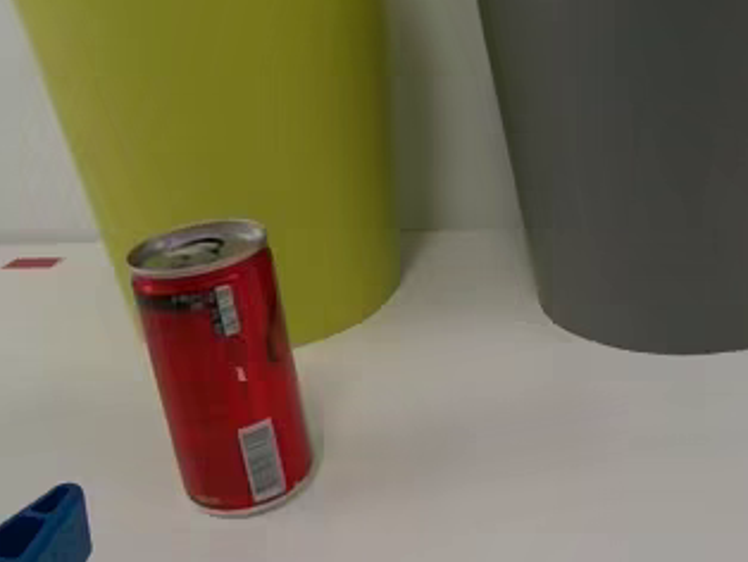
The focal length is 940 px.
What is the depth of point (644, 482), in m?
0.350
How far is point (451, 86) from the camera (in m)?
0.600
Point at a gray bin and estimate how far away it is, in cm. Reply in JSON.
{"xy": [682, 72], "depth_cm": 38.0}
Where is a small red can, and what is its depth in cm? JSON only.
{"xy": [213, 315], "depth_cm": 32.7}
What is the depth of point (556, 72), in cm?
40.4
